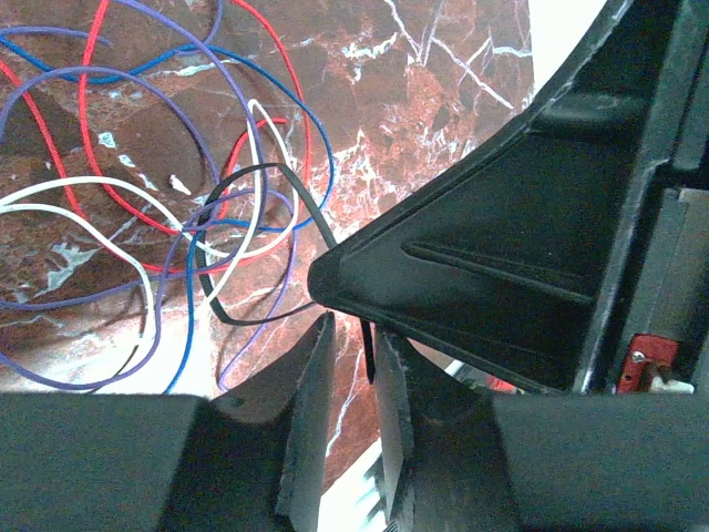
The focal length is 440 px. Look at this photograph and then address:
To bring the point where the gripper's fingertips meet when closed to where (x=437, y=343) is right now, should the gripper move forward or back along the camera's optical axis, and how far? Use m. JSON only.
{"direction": "back", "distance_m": 0.036}

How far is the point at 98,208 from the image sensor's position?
0.514 ft

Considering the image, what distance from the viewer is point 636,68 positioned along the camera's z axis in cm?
8.3

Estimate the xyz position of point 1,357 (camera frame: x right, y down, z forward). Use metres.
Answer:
(-0.114, 0.029, 0.138)

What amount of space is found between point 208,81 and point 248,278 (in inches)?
3.49

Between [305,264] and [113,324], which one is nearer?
[113,324]

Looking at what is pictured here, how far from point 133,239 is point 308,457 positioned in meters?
0.12

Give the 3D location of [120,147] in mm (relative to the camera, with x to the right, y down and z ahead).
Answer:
(-88, -45, 161)

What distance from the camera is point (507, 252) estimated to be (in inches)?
4.14

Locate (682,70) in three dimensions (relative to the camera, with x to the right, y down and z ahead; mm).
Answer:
(56, -34, 74)

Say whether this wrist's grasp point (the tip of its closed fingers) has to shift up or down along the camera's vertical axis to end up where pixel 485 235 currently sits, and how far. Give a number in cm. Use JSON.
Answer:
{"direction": "up", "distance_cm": 2.6}

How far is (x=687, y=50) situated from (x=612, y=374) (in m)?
0.06

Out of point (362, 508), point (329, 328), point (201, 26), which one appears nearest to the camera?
point (329, 328)

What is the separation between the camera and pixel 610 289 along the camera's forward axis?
8.5 cm

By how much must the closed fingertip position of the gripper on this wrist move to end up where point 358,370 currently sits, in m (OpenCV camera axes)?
(0.008, 0.046, 0.120)

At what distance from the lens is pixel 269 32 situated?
0.20m

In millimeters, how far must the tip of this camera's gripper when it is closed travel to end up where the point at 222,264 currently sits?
72

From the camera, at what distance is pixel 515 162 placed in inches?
3.93

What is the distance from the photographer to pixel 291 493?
0.217ft

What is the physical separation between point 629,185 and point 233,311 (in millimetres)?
167

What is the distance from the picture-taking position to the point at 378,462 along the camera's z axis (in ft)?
0.96

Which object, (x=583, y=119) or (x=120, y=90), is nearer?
(x=583, y=119)

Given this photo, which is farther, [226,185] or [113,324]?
[226,185]

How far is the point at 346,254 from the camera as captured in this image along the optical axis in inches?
4.84

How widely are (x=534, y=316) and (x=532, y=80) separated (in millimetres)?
410

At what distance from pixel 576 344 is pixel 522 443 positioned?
74 mm

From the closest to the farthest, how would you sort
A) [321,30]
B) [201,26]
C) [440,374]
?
[440,374] < [201,26] < [321,30]
